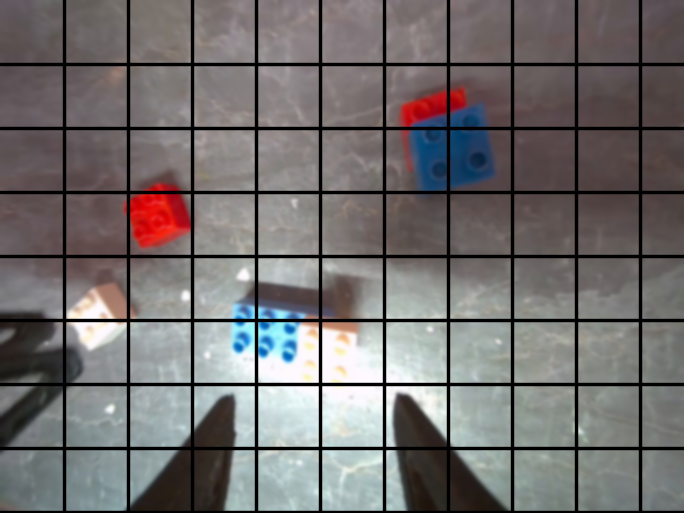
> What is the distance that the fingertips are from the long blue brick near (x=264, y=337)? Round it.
9 centimeters.
